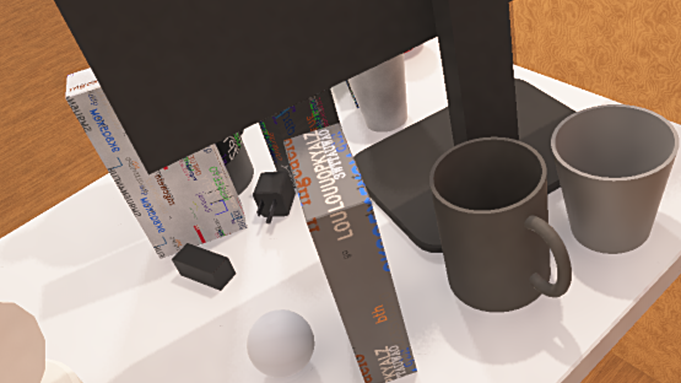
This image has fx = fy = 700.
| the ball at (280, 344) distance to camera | 50.3 centimetres. |
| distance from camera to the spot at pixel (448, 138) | 69.2 centimetres. |
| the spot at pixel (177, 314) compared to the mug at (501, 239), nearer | The mug at (501, 239). |
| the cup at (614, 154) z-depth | 56.4 centimetres. |
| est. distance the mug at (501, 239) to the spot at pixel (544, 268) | 6.5 centimetres. |
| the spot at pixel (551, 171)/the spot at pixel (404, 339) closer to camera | The spot at pixel (404, 339). |
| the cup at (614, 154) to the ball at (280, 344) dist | 31.0 centimetres. |
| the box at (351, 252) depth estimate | 42.1 centimetres. |
